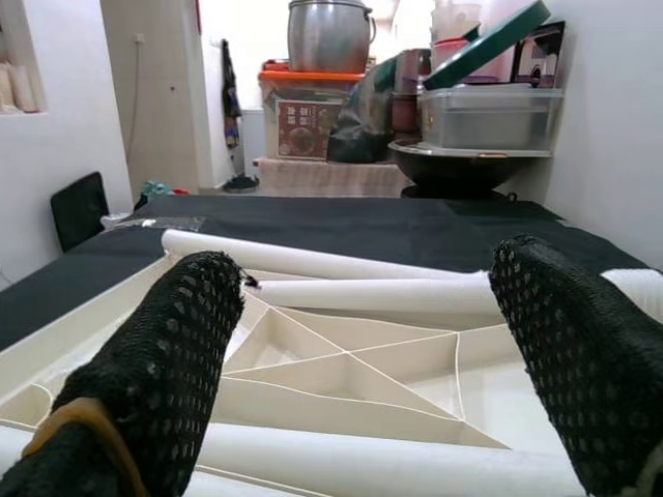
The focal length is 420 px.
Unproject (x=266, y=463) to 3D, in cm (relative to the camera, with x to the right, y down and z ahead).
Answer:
(-3.2, 10.8, 20.5)

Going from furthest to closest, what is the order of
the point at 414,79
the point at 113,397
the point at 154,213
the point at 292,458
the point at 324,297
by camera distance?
1. the point at 414,79
2. the point at 154,213
3. the point at 324,297
4. the point at 292,458
5. the point at 113,397

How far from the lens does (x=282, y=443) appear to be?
8.39 inches

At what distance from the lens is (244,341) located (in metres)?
0.317

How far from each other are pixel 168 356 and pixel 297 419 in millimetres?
197

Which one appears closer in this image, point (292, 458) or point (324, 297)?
point (292, 458)

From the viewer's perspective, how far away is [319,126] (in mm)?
1368

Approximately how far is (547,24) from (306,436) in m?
1.040

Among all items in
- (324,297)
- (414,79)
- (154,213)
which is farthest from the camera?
(414,79)

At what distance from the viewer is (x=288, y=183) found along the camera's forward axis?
4.613ft

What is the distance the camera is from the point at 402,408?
0.236 metres

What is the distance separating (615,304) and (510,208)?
2.716ft

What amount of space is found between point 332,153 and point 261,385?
118.0cm

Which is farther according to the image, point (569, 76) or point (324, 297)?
point (569, 76)

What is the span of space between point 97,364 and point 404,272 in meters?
0.372

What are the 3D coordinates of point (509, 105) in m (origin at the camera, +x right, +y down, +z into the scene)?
(0.389, -0.303, 0.911)

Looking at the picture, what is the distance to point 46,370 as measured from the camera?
312mm

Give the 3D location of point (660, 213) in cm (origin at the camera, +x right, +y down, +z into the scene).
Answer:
(49.2, -4.5, 62.2)

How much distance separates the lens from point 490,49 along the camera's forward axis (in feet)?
2.834

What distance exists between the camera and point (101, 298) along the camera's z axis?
1.253ft

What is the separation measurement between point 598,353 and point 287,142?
1.398m

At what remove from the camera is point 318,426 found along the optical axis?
9.08 inches

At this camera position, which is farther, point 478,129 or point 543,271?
point 478,129
